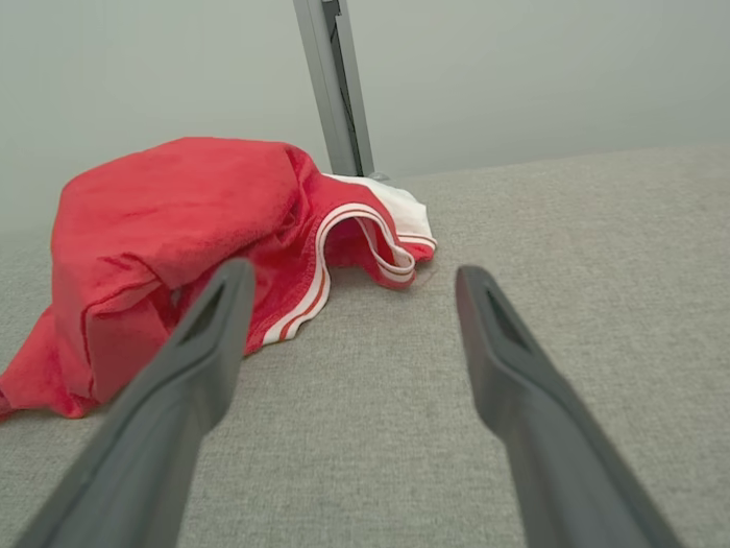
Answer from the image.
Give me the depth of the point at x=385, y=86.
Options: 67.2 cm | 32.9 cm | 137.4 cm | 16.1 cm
67.2 cm
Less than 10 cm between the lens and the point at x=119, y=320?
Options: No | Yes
No
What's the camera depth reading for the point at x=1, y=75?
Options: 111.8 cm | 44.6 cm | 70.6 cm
70.6 cm
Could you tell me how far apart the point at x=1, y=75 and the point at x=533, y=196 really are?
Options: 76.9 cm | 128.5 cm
76.9 cm
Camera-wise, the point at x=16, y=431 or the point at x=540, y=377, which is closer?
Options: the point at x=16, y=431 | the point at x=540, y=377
the point at x=540, y=377
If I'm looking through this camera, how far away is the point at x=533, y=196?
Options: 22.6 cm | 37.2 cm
37.2 cm
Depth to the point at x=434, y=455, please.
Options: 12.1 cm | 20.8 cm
20.8 cm
